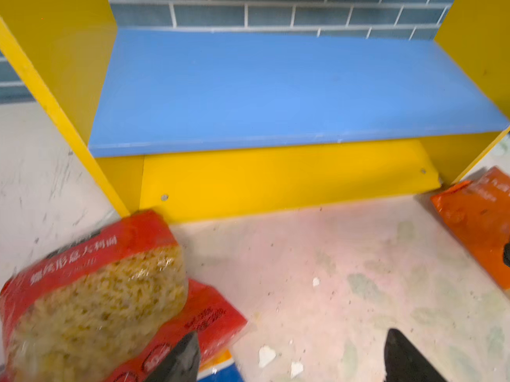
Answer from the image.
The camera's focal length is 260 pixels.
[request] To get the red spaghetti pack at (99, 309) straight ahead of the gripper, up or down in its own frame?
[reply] Down.
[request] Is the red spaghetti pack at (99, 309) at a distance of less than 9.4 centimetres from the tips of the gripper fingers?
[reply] No.
